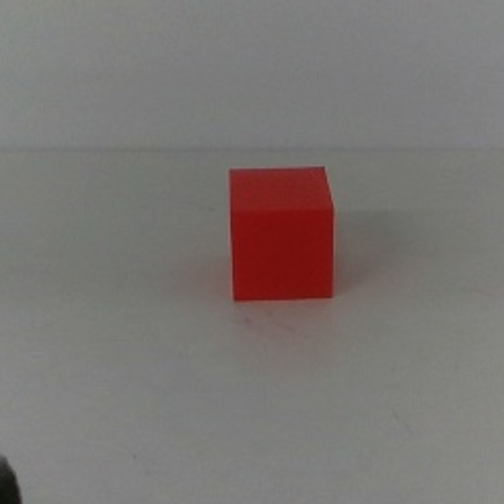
Operator: How wide is the red cube at (x=284, y=229) where the fingers would close on it?
Robot: 0.049 metres
Operator: What's the distance to the red cube at (x=284, y=229) from the camera position?
Robot: 0.443 metres
